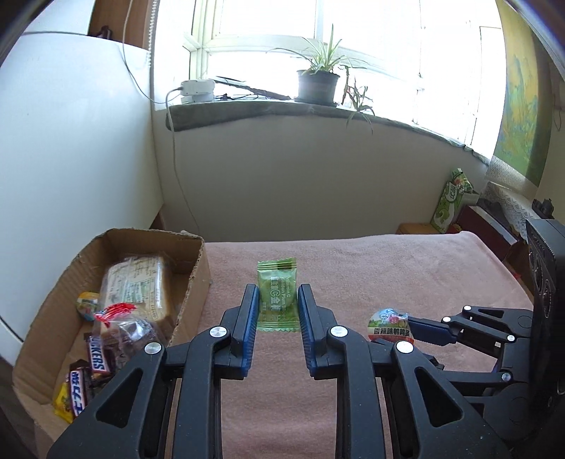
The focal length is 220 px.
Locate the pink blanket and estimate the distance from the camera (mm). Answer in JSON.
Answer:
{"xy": [370, 267], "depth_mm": 296}

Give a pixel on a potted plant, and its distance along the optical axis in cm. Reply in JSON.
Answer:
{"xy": [317, 81], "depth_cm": 54.0}

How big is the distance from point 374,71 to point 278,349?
1673 millimetres

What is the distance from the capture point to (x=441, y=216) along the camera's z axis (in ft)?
2.730

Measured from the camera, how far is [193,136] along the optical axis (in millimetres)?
561

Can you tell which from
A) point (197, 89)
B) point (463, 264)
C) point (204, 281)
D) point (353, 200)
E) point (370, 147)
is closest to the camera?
point (204, 281)

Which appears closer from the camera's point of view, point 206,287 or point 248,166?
point 206,287

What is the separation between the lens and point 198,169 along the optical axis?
61.4 centimetres

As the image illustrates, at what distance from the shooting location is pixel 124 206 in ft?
1.353

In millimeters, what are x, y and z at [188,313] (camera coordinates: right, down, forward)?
(-79, 68, 169)

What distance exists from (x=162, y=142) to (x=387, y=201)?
0.842m

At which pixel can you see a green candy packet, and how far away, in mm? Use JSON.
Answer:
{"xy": [276, 294], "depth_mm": 121}

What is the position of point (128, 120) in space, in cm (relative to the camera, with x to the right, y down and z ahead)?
(-36.3, -27.7, 37.7)

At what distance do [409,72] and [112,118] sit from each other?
182.0cm

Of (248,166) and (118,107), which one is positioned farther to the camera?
(248,166)

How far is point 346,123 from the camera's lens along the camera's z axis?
2.019 feet

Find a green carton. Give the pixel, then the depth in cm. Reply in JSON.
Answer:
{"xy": [452, 202], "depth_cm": 75.5}

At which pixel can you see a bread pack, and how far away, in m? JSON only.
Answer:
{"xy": [138, 286], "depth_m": 0.182}

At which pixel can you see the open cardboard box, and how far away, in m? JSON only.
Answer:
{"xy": [198, 267], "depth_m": 0.199}

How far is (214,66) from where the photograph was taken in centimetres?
98.2

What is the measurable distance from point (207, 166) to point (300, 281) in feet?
1.636

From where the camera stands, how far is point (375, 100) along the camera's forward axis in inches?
48.18

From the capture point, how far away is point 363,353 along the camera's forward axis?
2.55 inches
